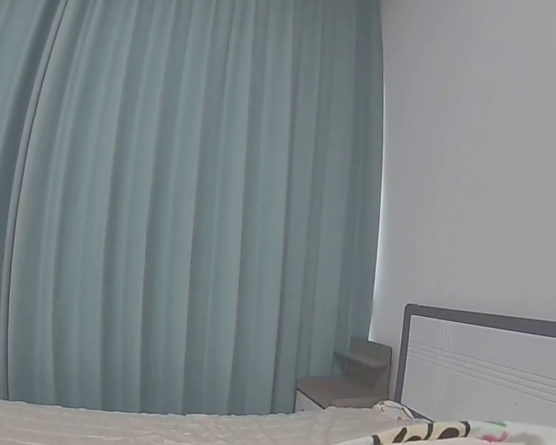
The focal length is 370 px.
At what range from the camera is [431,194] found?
149.2 centimetres

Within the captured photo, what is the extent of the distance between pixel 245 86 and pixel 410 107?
796 millimetres

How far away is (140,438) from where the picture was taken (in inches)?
36.52

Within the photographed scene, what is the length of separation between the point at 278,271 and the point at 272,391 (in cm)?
56.7

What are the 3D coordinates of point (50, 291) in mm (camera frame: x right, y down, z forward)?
(-929, 259, 1317)

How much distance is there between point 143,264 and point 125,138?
21.69 inches

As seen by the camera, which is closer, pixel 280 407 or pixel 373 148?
pixel 280 407

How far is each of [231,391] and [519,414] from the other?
3.767 feet

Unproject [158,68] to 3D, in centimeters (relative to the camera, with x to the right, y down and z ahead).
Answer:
(-53.6, -71.6, 158.8)

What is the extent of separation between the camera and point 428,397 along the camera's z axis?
4.052ft

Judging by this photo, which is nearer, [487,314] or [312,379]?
[487,314]

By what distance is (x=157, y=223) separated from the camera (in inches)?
59.11

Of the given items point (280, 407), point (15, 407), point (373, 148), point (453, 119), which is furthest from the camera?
point (373, 148)

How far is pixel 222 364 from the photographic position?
1504 mm

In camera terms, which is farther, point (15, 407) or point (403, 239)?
point (403, 239)

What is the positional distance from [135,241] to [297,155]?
33.27 inches

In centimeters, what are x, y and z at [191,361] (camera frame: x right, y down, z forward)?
(-37.5, 59.2, 147.0)

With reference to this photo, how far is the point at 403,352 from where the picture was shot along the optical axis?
1454mm

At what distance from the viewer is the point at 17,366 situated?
121.6 cm

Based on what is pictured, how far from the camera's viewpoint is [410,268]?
1548mm

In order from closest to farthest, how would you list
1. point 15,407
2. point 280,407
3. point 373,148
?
point 15,407
point 280,407
point 373,148

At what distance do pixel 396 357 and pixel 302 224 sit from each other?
2.462 feet

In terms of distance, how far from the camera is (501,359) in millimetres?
969
